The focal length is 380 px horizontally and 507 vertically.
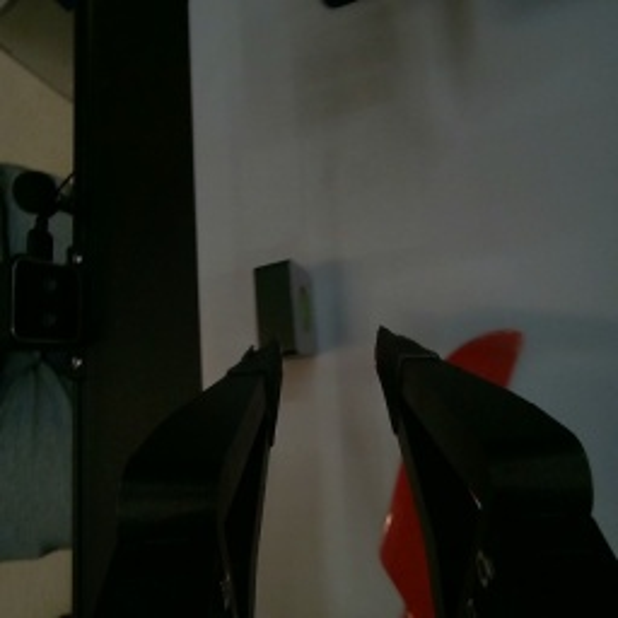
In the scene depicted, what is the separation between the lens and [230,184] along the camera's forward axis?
245mm

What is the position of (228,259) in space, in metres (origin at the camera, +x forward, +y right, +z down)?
(0.240, -0.053, -0.024)

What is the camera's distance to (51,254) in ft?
0.954

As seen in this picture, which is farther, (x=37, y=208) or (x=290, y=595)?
(x=37, y=208)

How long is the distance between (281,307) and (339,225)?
5.8 centimetres

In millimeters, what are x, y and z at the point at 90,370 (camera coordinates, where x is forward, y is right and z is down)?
(267, -157, 32)

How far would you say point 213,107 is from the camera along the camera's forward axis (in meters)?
0.254

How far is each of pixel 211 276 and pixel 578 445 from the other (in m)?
0.209

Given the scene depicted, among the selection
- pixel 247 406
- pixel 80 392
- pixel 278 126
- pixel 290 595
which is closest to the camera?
pixel 247 406

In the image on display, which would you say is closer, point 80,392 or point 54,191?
point 80,392

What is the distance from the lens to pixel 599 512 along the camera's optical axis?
0.174m

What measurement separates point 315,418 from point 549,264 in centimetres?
13.7

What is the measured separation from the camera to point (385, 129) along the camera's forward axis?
0.219m

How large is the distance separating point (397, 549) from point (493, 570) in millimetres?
137

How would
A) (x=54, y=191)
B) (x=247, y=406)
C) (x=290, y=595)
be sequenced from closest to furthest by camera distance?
(x=247, y=406), (x=290, y=595), (x=54, y=191)

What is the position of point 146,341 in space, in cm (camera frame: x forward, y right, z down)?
(25.4, -11.1, 1.6)

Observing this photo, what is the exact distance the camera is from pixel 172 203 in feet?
0.842

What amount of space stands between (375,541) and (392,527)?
0.036 feet

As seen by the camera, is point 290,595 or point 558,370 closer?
point 558,370

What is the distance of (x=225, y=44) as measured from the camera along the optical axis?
0.838ft

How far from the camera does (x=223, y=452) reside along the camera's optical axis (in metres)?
0.077

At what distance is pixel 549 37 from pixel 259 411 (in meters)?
0.212

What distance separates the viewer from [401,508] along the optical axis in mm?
198
